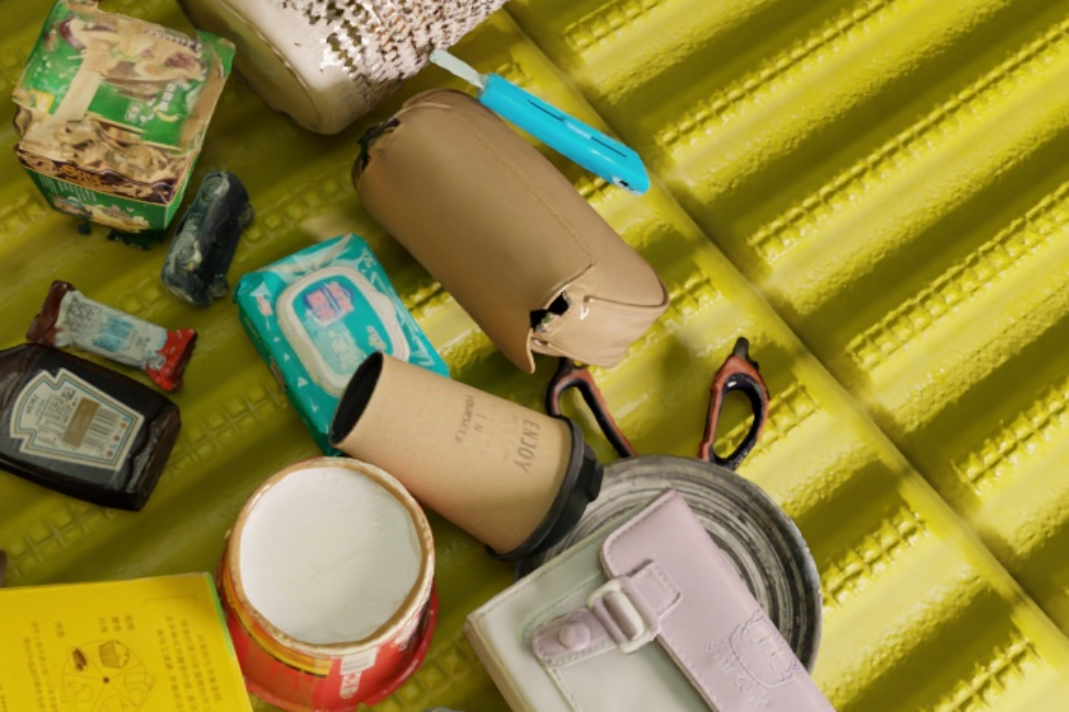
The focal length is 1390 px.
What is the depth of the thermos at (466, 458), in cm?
79.8
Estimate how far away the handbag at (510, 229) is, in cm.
84.8
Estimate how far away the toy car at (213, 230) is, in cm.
88.7
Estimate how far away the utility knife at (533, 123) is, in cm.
89.7
